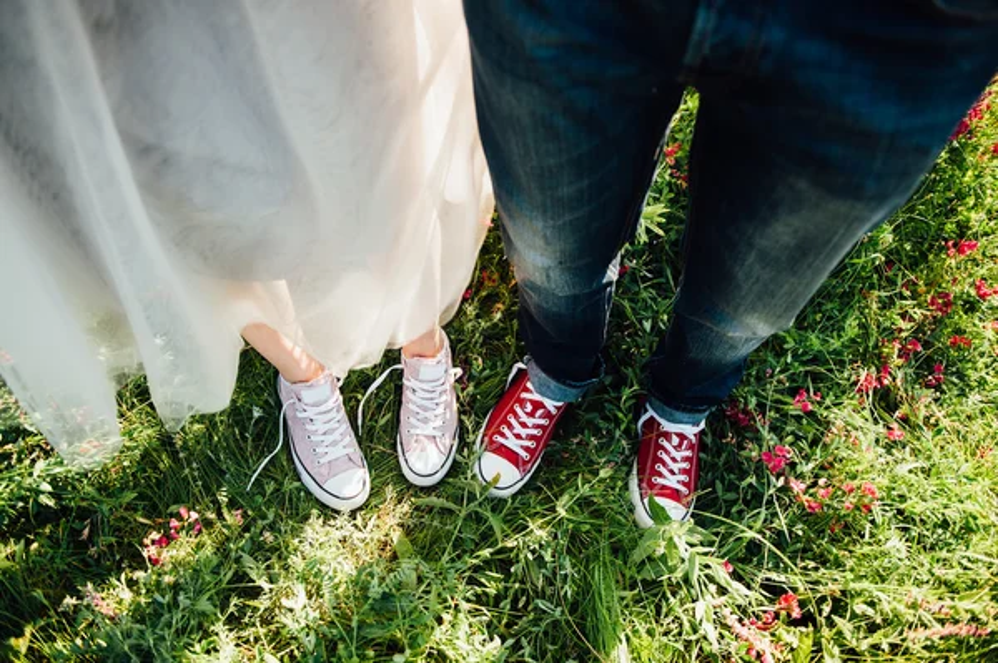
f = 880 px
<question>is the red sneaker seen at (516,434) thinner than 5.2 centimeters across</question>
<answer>No</answer>
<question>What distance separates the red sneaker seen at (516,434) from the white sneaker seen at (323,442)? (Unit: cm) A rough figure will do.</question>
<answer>29 centimeters</answer>
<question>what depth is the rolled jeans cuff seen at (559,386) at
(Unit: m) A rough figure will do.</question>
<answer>1.29 meters</answer>
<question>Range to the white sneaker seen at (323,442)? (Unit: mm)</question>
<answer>1329 millimeters</answer>
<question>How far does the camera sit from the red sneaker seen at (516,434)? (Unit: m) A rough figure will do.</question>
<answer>1.33 meters</answer>
